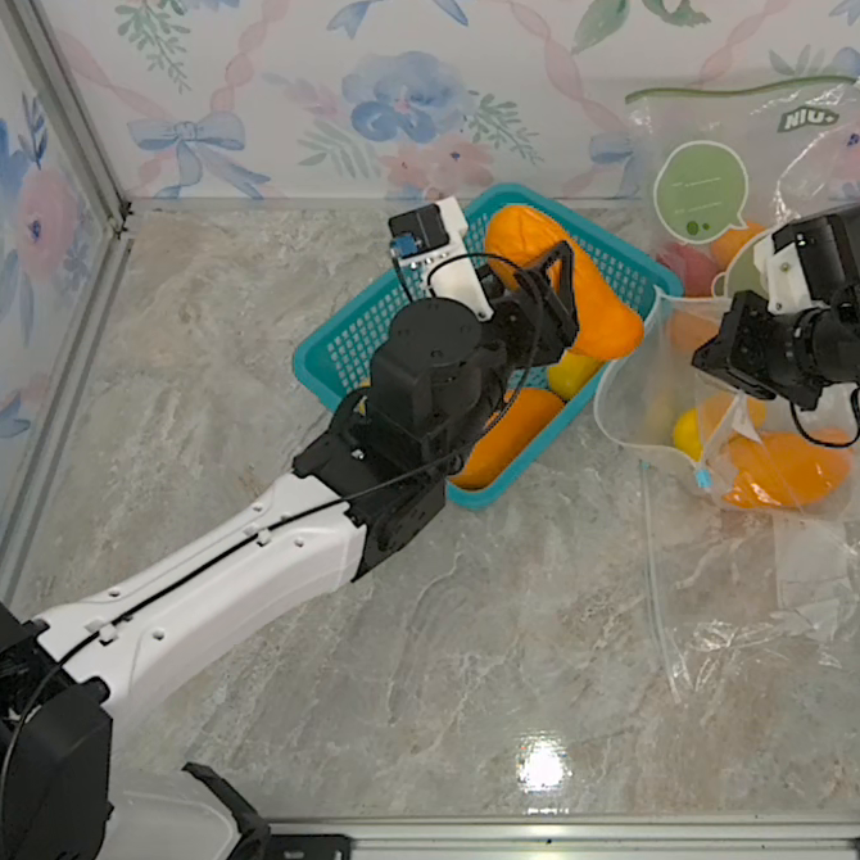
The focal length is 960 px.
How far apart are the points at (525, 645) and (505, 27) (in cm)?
65.1
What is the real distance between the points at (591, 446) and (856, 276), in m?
0.435
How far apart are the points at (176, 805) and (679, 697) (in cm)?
44.2
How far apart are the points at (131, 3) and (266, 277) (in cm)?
34.0
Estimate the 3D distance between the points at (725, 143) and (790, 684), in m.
0.521
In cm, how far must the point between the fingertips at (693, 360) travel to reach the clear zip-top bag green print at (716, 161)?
24.2
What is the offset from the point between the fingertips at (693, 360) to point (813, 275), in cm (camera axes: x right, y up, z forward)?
5.4, 6.9, -16.3
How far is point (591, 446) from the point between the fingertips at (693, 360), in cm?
21.8
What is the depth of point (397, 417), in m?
0.592
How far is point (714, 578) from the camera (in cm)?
92.2
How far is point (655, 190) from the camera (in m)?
0.970
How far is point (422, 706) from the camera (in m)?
0.849
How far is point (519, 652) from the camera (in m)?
0.877
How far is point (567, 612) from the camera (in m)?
0.904
